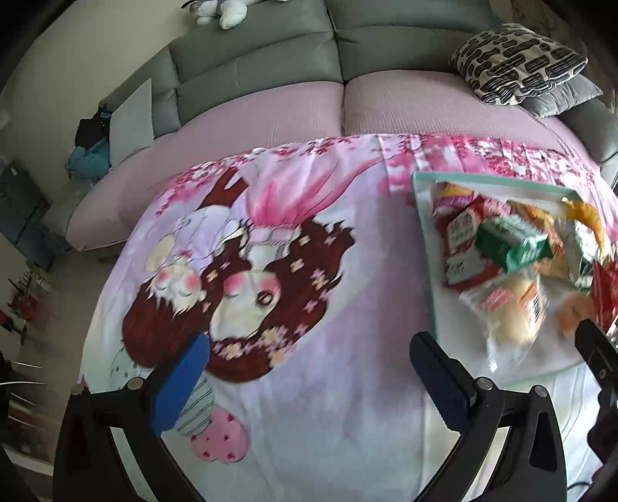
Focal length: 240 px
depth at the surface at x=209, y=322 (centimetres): 23.6
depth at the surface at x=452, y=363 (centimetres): 7.4
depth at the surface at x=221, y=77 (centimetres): 72.1
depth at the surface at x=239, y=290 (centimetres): 24.9
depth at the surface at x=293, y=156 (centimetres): 35.7
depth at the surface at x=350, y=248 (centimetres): 24.1
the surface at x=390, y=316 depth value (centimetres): 19.4
